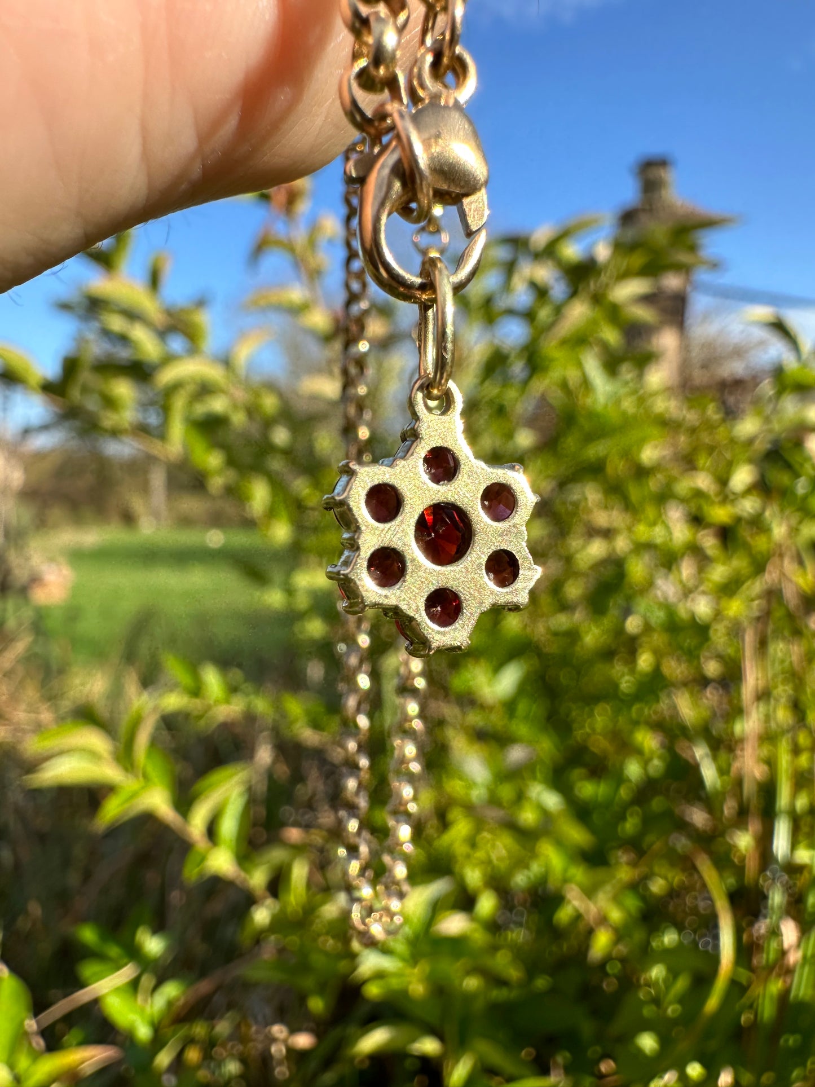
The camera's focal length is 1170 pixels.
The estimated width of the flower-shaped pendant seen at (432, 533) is 1.2 centimeters.
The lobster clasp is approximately 0.8 centimeters in width.
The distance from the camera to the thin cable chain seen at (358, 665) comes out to 9.3 centimeters.
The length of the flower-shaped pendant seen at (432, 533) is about 1.8 centimeters.
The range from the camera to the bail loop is 7.8 centimeters.
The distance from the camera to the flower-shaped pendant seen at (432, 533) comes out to 7.9 centimeters.
